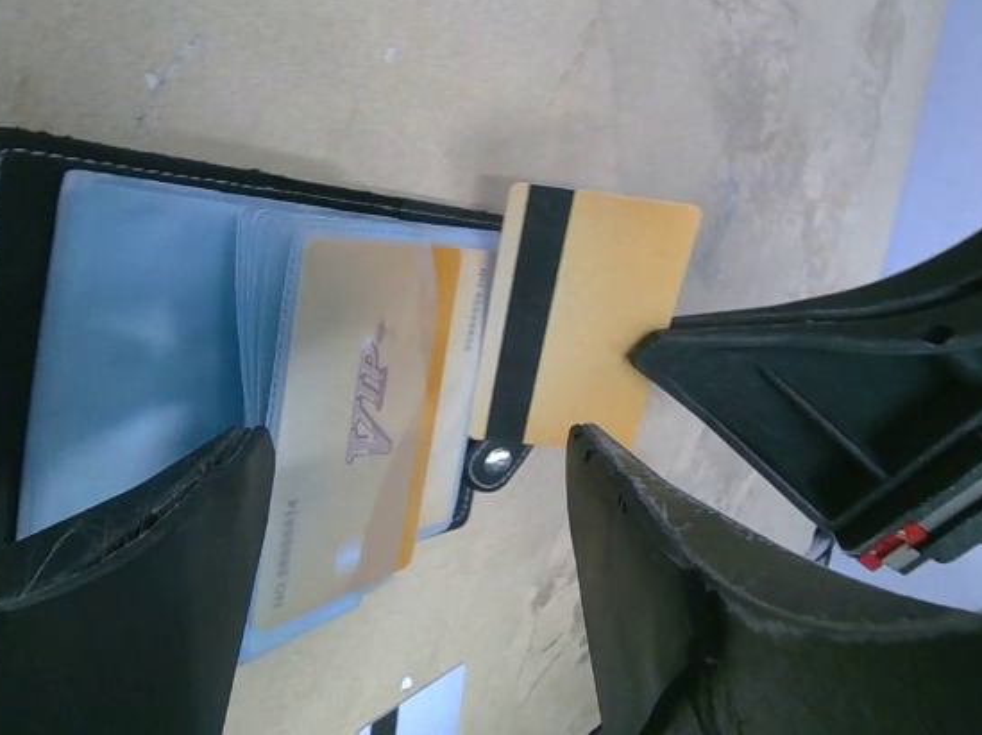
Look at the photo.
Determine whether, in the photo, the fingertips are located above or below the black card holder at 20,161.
The fingertips appear below the black card holder at 20,161 in the photo.

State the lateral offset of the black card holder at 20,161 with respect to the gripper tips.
0.068 m left, more or less.

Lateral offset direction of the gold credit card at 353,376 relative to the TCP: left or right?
The answer is left.

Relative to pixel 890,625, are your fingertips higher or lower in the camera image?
In the camera image, the fingertips appear higher than pixel 890,625.

